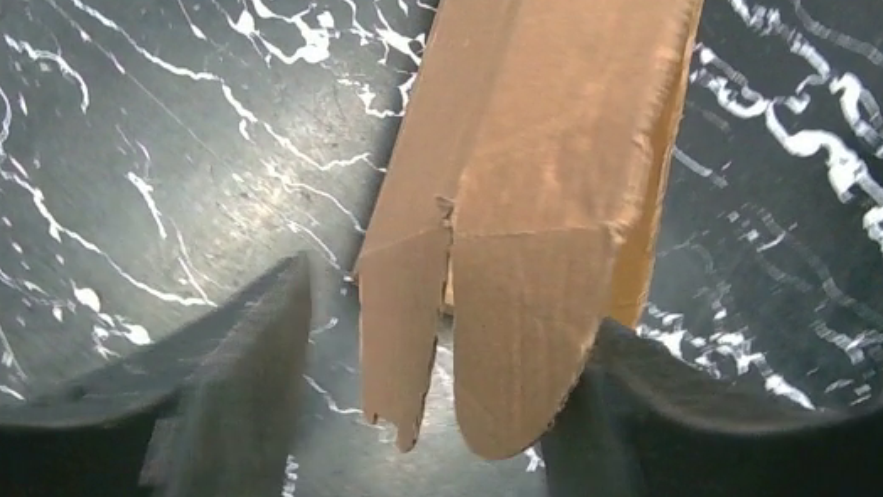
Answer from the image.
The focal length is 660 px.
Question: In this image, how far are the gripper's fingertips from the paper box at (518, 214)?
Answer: 51 millimeters in a straight line.

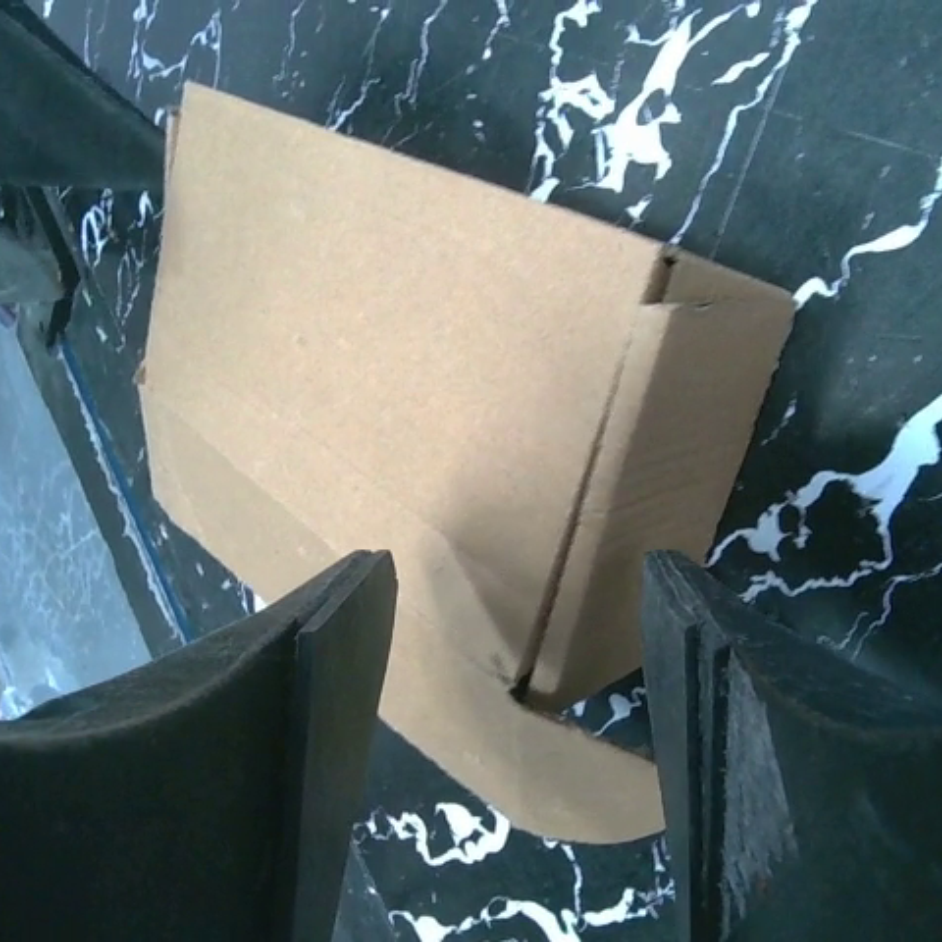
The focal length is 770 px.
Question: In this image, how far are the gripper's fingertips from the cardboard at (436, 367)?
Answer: 45 millimeters in a straight line.

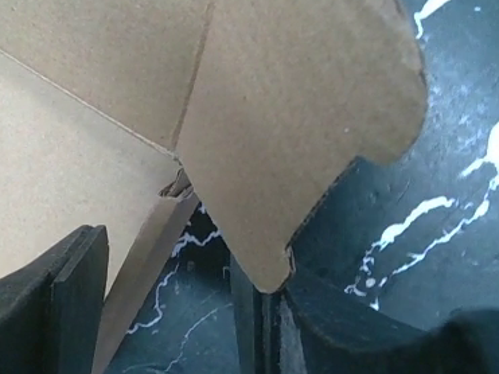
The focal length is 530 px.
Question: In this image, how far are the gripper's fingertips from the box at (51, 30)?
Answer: 63 millimeters in a straight line.

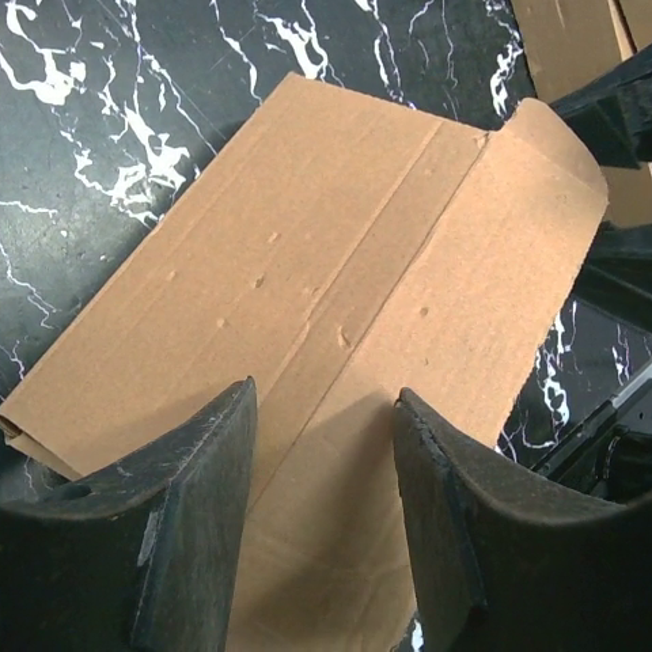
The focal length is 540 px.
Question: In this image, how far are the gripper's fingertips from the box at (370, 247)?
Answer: 55 millimeters in a straight line.

